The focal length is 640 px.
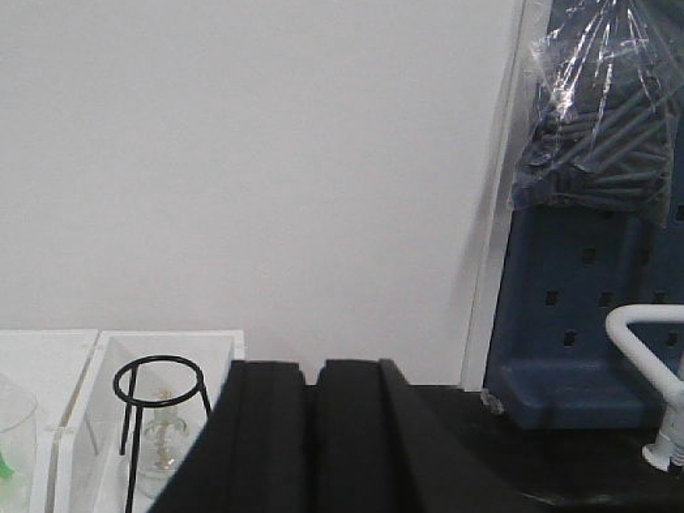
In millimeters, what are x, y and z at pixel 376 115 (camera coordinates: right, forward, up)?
(39, 721, 158)

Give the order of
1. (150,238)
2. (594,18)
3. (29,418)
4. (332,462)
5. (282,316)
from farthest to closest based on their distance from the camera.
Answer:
1. (282,316)
2. (150,238)
3. (594,18)
4. (29,418)
5. (332,462)

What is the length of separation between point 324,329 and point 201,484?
0.735m

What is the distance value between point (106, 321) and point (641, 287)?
2.148 feet

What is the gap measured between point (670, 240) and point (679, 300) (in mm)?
87

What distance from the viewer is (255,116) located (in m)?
0.702

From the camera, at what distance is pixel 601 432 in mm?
795

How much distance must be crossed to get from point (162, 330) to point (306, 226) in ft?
0.718

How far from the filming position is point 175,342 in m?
0.712

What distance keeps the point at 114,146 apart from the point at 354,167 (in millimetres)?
267

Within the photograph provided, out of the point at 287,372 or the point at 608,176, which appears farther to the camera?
the point at 608,176

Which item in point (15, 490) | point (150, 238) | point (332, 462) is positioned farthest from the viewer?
point (150, 238)

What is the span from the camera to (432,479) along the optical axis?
3.26 inches

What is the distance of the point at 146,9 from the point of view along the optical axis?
64.6 centimetres

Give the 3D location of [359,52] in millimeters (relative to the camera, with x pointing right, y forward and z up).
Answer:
(19, 693, 220)

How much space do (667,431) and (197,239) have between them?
1.868 feet

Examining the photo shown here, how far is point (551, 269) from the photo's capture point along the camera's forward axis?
2.603ft

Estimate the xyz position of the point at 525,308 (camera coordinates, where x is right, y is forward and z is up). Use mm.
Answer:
(225, 809, -64)

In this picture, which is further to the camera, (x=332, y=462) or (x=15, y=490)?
(x=15, y=490)

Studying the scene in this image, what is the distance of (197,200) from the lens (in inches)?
28.67

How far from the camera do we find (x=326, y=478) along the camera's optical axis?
8.8 cm

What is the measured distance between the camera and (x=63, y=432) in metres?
0.541

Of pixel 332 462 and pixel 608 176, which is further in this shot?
pixel 608 176
